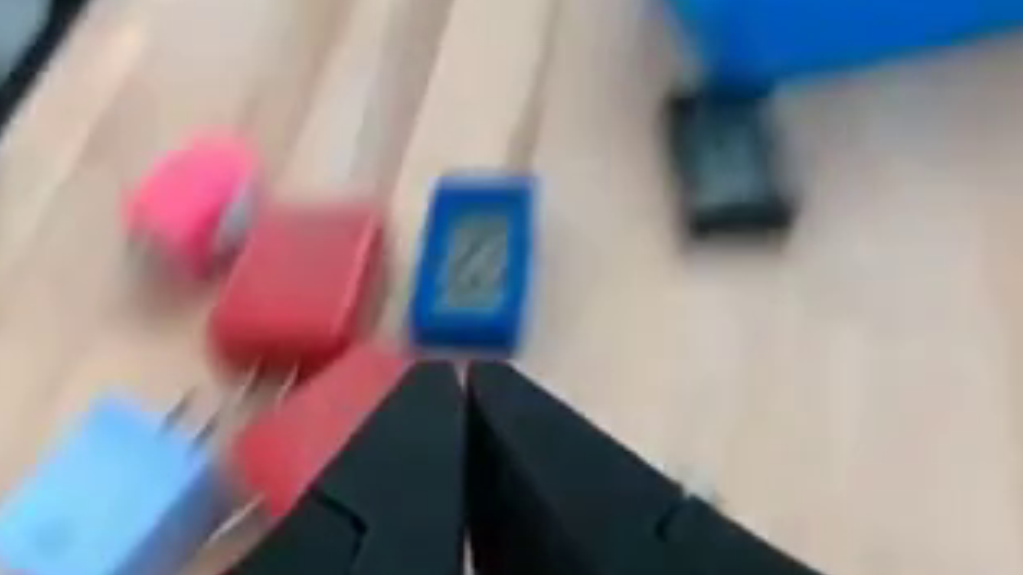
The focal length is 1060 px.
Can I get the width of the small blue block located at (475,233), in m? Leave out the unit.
0.034
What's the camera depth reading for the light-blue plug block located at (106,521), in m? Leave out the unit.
0.282
